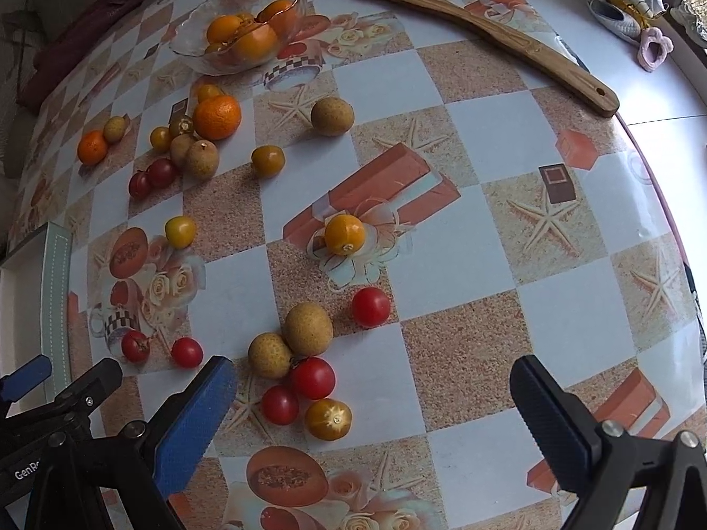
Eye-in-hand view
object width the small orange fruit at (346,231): 2 cm
